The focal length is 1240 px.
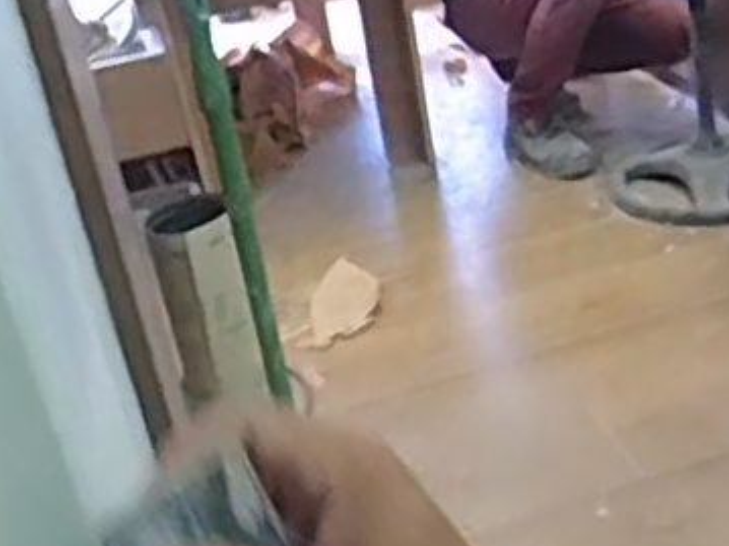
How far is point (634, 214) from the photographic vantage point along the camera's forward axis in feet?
8.137

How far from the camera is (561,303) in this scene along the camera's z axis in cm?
233.6

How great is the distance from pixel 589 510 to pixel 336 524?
1.305 meters

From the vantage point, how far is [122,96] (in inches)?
111.87

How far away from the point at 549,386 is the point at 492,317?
49.0 cm

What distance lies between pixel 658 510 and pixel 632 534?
0.053 metres

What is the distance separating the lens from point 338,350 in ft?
7.113

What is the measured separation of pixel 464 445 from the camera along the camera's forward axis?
6.180 ft

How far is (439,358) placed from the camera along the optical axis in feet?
6.985

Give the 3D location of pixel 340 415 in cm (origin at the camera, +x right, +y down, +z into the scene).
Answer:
(-3.5, 22.0, 192.1)

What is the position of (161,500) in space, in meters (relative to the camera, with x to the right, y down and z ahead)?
(-0.065, 0.074, 0.410)

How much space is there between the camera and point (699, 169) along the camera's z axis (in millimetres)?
2442

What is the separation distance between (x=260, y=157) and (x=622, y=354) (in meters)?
1.252

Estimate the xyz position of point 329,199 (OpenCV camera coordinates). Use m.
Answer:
(-0.076, -0.170, 2.903)

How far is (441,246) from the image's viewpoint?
2.695 m

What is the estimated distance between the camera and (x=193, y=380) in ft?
4.735

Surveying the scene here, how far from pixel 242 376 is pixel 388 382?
23.65 inches
